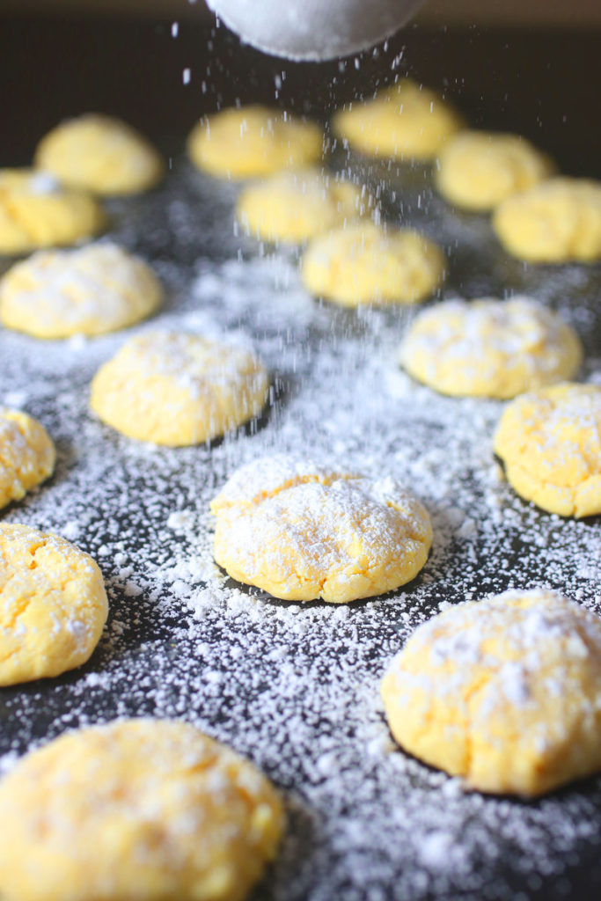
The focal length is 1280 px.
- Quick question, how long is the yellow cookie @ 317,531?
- My estimate is 51 mm.
